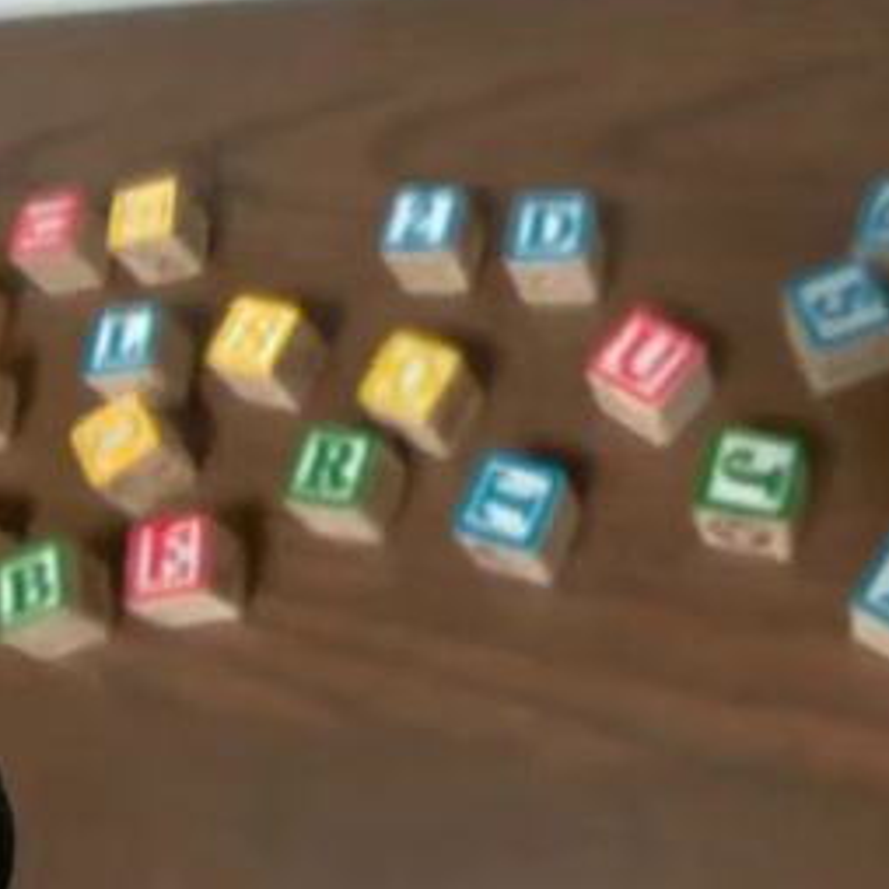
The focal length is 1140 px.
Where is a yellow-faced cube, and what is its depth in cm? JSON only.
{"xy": [418, 393], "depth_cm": 40.2}
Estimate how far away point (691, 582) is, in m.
0.376
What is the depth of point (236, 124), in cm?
53.8
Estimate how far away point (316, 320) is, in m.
0.467
